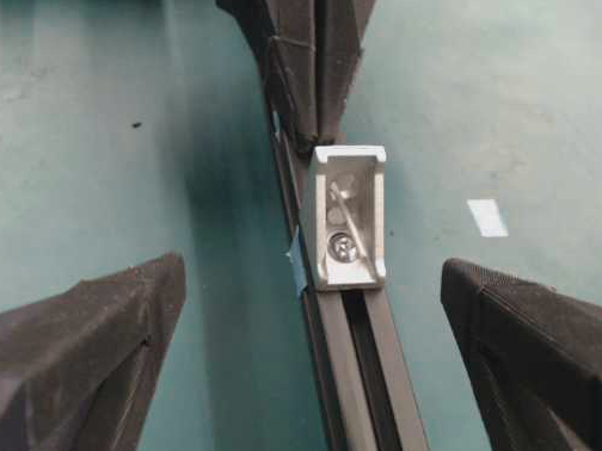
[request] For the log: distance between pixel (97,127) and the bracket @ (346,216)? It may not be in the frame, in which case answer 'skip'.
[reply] 119mm
